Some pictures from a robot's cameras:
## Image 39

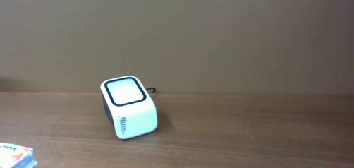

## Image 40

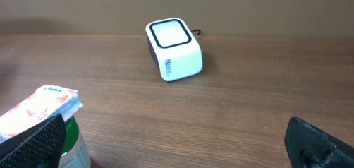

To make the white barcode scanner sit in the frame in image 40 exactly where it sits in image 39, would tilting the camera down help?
no
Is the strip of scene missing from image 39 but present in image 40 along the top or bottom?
bottom
